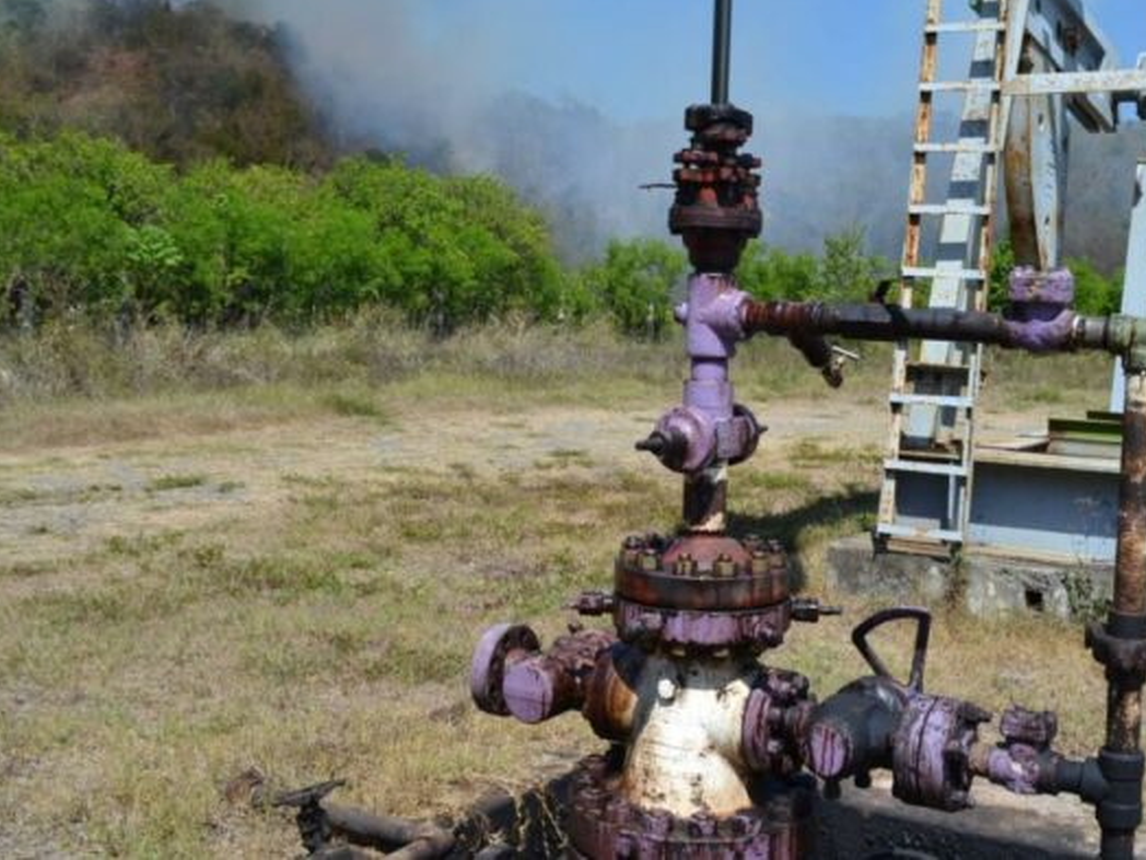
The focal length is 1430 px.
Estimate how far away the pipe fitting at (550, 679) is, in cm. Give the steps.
Endpoints: (473, 649), (610, 649)
Actual span ~ 27.6 cm
Span in the image = 610 - 473 = 137 px
Depth = focal length * actual span / span in the image = 1430 * 27.6 / 137 = 288.1 cm
